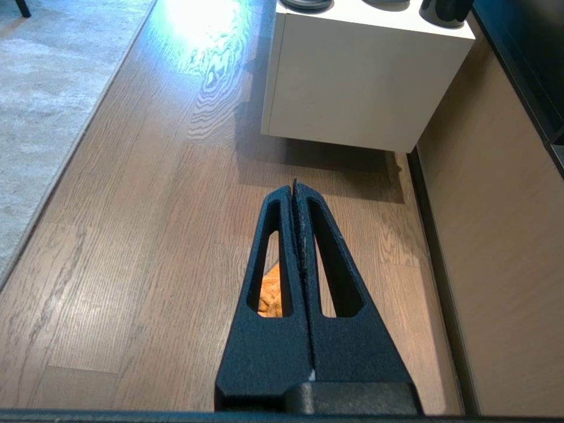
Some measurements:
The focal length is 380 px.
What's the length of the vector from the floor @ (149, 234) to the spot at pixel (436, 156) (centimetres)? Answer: It's about 71.9 cm.
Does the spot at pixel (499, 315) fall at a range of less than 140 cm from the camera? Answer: Yep.
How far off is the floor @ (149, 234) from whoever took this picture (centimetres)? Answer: Roughly 84.2 cm from the viewpoint.
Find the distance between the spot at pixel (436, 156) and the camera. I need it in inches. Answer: Roughly 37.2 in from the viewpoint.
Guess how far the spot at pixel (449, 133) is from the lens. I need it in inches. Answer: About 35.3 in from the camera.
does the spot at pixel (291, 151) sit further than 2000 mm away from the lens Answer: Nope.
